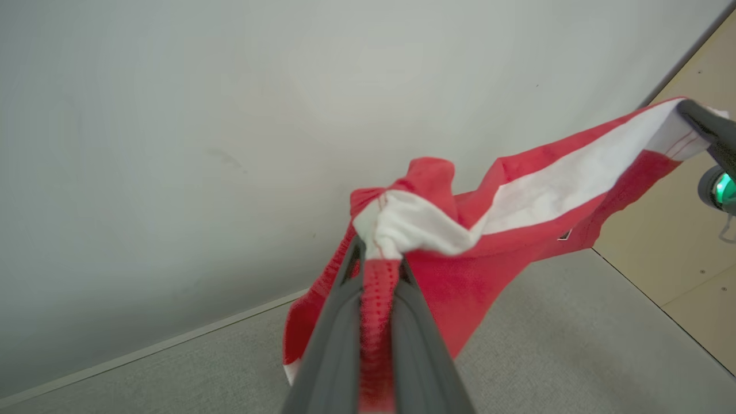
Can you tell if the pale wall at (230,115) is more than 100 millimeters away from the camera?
Yes.
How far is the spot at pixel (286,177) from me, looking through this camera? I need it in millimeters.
~310 millimeters.
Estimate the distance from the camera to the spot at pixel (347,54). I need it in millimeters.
~245 millimeters.
